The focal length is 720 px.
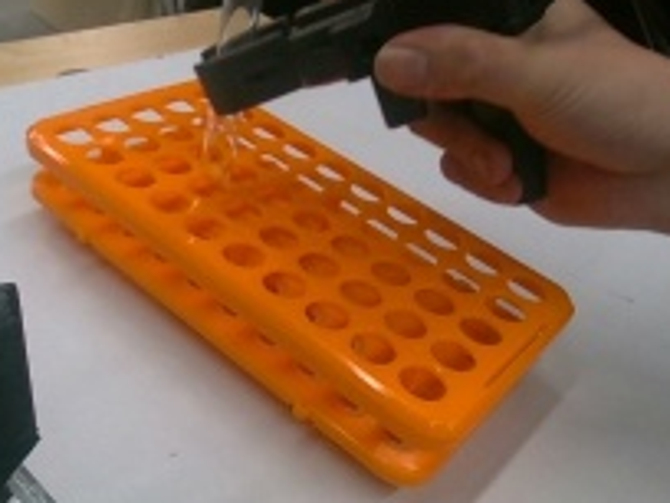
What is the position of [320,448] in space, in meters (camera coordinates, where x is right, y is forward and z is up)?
(-0.006, 0.282, -0.079)

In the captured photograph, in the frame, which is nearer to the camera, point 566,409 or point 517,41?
point 517,41

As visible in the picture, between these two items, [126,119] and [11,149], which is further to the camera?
[11,149]

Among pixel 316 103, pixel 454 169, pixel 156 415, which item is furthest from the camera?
pixel 316 103

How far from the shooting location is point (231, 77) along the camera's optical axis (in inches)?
11.24

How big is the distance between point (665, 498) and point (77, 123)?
31.7 cm

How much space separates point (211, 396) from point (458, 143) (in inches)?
5.73

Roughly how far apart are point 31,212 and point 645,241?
383 mm

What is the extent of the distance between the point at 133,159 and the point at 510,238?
0.238 meters

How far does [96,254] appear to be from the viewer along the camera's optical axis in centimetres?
34.4

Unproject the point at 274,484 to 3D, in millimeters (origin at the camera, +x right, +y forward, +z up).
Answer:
(-23, 263, -88)

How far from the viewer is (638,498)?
29.9cm

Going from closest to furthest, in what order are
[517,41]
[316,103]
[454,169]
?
[517,41] < [454,169] < [316,103]

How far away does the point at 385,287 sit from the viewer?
0.296 meters

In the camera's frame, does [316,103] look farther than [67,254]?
Yes

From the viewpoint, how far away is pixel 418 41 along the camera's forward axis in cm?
25.3

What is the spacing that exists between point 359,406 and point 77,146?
0.182 m

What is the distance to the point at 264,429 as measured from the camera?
0.283 m

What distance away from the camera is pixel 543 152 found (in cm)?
30.0

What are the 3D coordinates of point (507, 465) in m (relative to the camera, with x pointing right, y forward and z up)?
(0.072, 0.298, -0.090)

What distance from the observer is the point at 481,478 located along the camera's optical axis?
28.9 cm

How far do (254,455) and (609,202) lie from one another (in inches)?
6.86

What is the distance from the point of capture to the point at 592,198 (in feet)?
0.977
